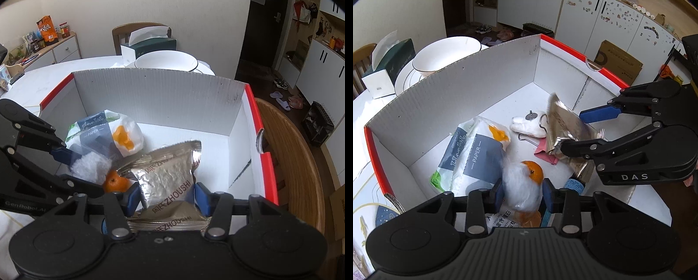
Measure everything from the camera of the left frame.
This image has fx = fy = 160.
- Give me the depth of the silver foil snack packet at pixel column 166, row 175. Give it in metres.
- About 0.130 metres from the camera.
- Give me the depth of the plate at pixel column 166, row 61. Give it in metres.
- About 0.303 metres from the camera.
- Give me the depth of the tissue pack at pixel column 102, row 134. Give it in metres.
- About 0.187 metres from the camera.
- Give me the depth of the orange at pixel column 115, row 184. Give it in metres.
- About 0.182 metres from the camera.
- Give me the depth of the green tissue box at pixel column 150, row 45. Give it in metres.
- About 0.387 metres from the camera.
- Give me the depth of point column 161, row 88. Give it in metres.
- About 0.227 metres from the camera.
